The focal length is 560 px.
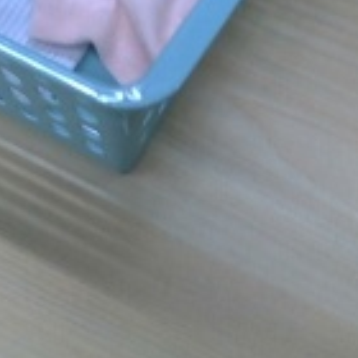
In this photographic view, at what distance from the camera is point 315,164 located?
0.802 ft

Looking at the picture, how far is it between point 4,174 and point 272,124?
0.12 meters

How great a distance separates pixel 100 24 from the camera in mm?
240

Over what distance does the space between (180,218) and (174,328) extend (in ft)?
0.15

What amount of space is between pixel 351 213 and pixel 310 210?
0.69 inches

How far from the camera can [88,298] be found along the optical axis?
217mm

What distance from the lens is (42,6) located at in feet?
0.79

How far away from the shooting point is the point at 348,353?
0.22m

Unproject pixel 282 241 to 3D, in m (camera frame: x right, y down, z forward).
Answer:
(0.043, 0.026, 0.232)

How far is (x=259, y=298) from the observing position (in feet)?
0.73

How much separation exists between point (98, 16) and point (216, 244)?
0.361 feet

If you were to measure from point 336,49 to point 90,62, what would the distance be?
116 millimetres

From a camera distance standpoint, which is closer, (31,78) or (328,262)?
(31,78)

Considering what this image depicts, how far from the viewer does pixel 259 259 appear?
0.23 m

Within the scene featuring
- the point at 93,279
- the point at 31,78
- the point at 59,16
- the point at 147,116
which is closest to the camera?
the point at 31,78

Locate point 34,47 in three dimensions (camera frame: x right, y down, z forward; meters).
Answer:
(-0.064, -0.058, 0.243)

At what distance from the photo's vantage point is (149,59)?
0.24 meters

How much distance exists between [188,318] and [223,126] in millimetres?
85

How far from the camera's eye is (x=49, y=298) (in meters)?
0.22

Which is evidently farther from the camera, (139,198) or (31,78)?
(139,198)

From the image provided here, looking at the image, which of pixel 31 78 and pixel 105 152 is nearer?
pixel 31 78

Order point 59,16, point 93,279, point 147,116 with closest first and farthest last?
point 147,116 < point 93,279 < point 59,16

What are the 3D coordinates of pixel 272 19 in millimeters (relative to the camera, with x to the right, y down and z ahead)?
(45, -77, 269)
